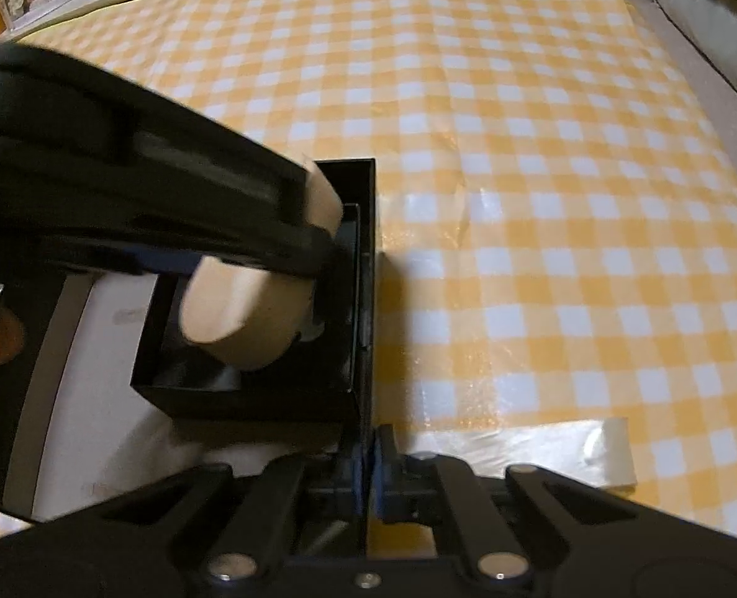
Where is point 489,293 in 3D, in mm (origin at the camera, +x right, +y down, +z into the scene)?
(62, -3, 232)

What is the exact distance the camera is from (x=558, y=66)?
34.2 cm

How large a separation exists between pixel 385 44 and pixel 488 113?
11.9 centimetres

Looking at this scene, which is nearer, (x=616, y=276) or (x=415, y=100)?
(x=616, y=276)

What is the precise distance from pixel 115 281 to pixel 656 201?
347 millimetres

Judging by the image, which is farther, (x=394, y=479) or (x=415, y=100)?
(x=415, y=100)

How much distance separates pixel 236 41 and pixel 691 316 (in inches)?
16.90

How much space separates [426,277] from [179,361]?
0.426 feet

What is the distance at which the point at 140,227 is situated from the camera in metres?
0.082

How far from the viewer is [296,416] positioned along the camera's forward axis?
6.54 inches

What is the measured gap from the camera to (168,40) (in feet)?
1.250

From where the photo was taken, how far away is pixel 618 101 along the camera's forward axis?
0.321m

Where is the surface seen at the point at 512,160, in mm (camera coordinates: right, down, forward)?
(94, -92, 282)

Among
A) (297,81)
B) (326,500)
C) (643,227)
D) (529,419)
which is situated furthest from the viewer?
(297,81)

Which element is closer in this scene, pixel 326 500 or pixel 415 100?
pixel 326 500

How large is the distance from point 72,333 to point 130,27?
380 millimetres

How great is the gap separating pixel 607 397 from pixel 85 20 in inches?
26.62

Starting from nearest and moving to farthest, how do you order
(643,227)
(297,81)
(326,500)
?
(326,500)
(643,227)
(297,81)

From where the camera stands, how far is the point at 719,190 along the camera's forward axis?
275 millimetres

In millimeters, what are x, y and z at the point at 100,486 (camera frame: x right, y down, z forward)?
(-127, 87, 178)

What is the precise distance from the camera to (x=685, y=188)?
0.272 m

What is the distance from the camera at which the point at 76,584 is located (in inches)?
1.71

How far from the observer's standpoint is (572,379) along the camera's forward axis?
0.206 meters
